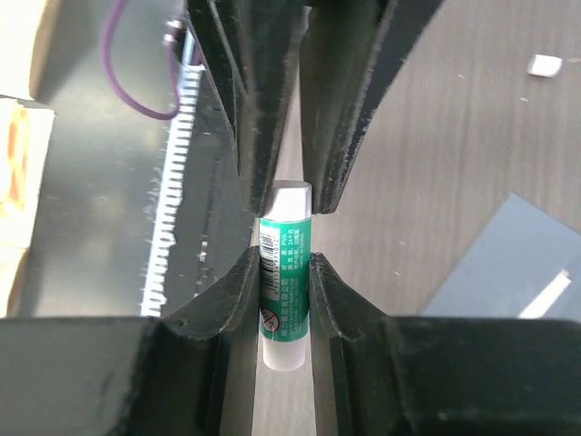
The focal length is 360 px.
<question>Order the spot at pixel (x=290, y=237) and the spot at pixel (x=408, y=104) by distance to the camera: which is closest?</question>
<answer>It's the spot at pixel (x=290, y=237).</answer>
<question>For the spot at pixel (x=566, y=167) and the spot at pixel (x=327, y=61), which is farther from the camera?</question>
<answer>Probably the spot at pixel (x=566, y=167).</answer>
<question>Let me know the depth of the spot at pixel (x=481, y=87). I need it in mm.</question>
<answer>400 mm or so.</answer>
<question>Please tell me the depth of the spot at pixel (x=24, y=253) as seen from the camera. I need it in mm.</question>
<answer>That's 472 mm.</answer>
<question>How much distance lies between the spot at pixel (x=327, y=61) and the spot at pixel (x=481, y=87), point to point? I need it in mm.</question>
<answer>364 mm or so.</answer>
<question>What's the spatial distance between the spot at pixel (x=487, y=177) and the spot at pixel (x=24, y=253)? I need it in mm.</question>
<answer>Roughly 589 mm in a straight line.</answer>
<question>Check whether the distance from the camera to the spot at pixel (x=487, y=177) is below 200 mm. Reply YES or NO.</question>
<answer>NO</answer>
